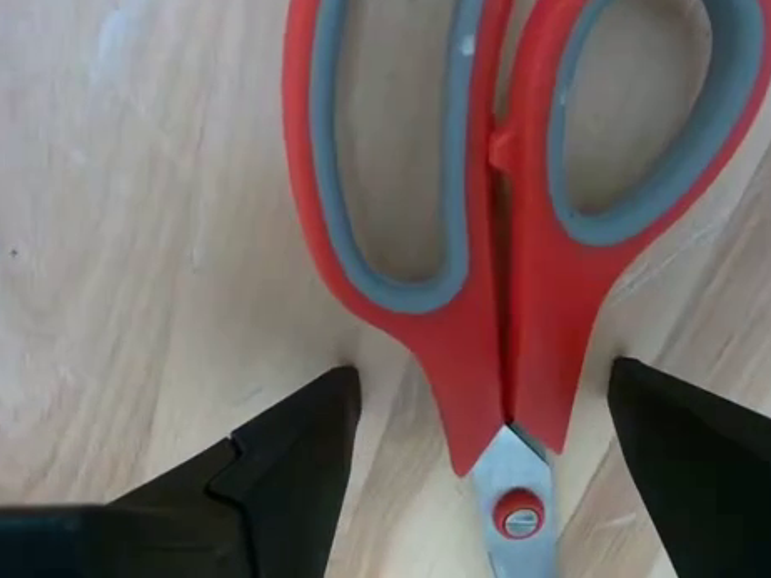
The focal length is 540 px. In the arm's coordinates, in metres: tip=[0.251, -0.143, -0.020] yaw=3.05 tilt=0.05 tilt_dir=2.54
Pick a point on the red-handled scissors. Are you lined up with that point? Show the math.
Red-handled scissors: at (498, 339)
Spot straight below the gripper: (476, 380)
Offset right in the image ≈ 0.002 m
Offset up in the image ≈ 0.016 m
Image right, in the arm's axes = (cos(yaw), sin(yaw)) = (cos(3.05), sin(3.05)) = (-0.996, 0.091)
Image up, in the arm's axes = (-sin(yaw), cos(yaw)) = (-0.091, -0.996)
Move = offset right × image right + offset up × image up = 0.002 × (-0.996, 0.091) + 0.016 × (-0.091, -0.996) = (-0.003, -0.016) m
Goal = tip + move = (0.251, -0.143) + (-0.003, -0.016) = (0.248, -0.159) m
Length of the move = √((-0.003)² + (-0.016)²) = 0.016 m
Lined up (within 0.02 m)? 0.016 < 0.02, so yes
